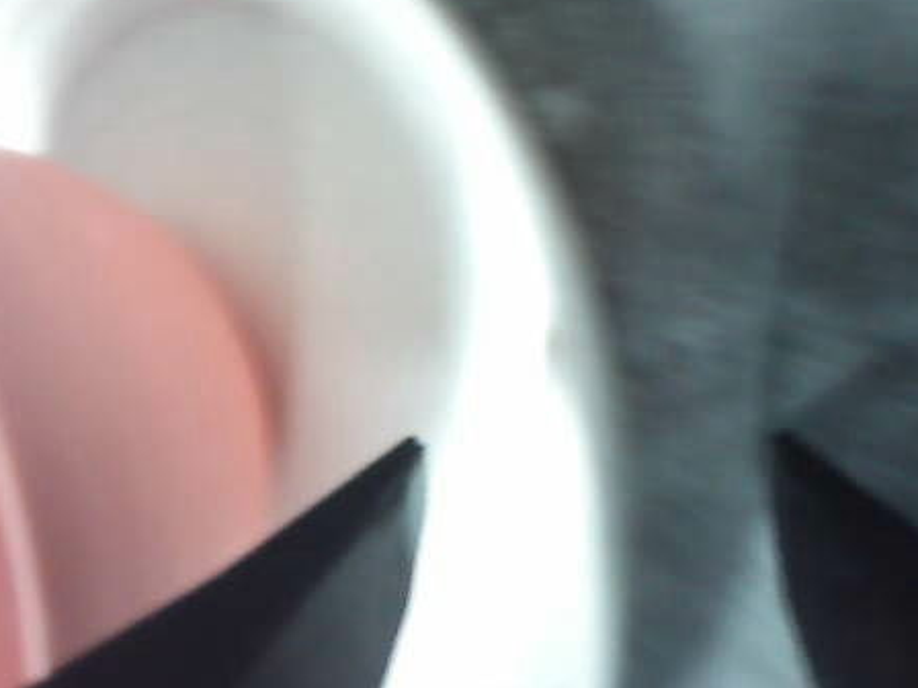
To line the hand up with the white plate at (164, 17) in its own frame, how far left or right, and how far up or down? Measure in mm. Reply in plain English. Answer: It's 77 mm left and 50 mm up in the gripper's frame.
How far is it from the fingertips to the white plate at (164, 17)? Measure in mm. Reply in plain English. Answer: About 112 mm.
